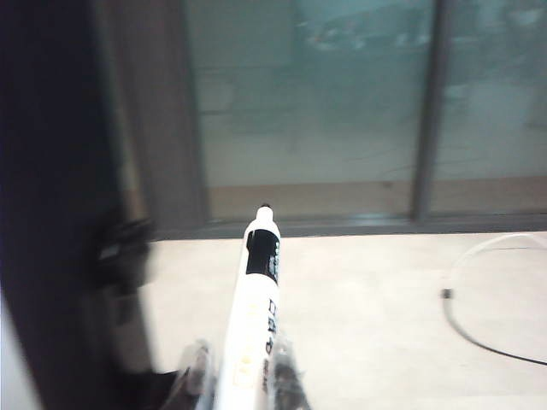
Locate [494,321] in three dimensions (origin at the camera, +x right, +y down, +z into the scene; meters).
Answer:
(0.760, 0.415, 1.374)

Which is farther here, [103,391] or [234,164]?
[234,164]

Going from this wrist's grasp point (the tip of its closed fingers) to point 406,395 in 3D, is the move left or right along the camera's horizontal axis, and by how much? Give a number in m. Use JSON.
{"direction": "right", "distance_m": 0.372}

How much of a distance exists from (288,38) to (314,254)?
947 millimetres

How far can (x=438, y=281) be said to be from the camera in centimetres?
159.5

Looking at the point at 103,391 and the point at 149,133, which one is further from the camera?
the point at 149,133

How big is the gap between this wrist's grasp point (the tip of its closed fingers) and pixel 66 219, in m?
0.058

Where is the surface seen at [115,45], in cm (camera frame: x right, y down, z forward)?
(-64.0, -62.3, 153.7)

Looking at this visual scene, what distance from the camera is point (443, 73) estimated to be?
166.6cm

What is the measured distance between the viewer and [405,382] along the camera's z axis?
1.153 meters

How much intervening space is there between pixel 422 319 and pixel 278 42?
3.980ft

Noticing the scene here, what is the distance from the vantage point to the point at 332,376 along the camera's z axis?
3.873 ft

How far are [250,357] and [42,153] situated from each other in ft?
0.235

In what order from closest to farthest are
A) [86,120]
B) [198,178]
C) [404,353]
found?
[86,120] → [404,353] → [198,178]

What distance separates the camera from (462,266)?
1689mm

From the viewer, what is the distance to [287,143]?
178.2 cm

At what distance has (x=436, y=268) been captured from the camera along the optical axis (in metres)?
1.679

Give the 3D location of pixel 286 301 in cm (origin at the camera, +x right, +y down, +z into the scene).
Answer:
(3.2, 37.9, 149.8)

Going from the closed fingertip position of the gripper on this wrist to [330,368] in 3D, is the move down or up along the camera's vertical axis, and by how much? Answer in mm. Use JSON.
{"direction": "down", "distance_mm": 473}

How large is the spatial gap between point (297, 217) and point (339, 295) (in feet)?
1.751

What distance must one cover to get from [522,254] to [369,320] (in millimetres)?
878

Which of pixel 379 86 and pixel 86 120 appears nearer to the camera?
pixel 86 120

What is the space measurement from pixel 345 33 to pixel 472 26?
518 mm

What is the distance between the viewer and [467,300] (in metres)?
1.488

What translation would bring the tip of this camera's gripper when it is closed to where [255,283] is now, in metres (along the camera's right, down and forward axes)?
(0.002, -0.012, 0.026)

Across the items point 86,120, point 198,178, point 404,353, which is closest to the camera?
point 86,120

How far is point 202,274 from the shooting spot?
1665mm
